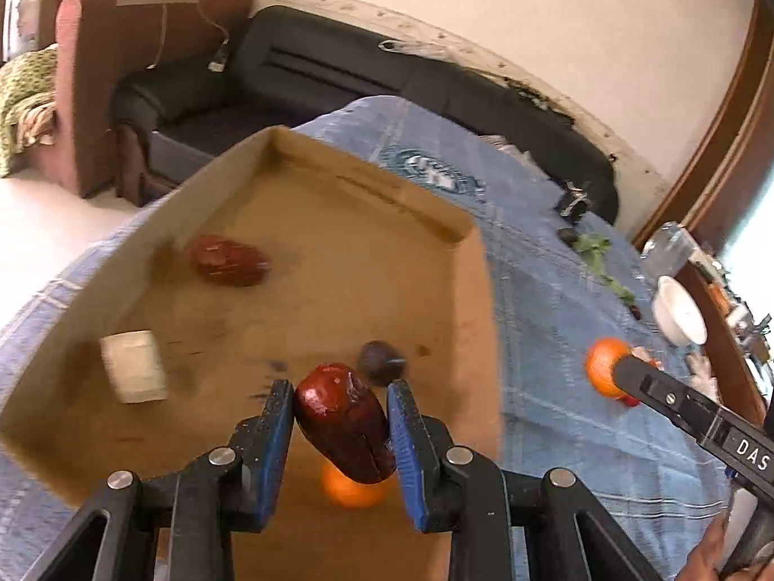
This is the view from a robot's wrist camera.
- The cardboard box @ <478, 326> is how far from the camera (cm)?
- It's 21.8 centimeters away.
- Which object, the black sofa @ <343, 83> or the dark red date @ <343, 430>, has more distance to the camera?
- The black sofa is more distant.
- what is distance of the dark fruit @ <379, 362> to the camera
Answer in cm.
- 17.5 centimeters from the camera.
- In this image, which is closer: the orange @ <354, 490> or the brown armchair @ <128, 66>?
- Looks like the orange.
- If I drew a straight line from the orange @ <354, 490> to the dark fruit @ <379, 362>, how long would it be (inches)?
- roughly 2.7 inches
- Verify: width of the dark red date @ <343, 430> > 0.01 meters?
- yes
